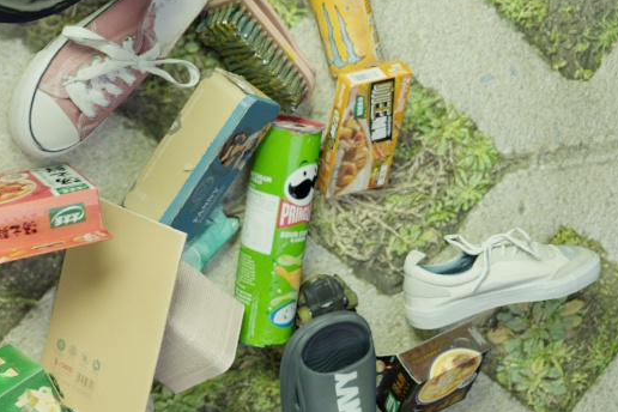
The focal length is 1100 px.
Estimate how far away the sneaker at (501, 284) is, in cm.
125.2
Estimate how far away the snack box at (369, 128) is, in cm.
113.6
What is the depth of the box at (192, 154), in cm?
105.5
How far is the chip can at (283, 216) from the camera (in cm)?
113.3
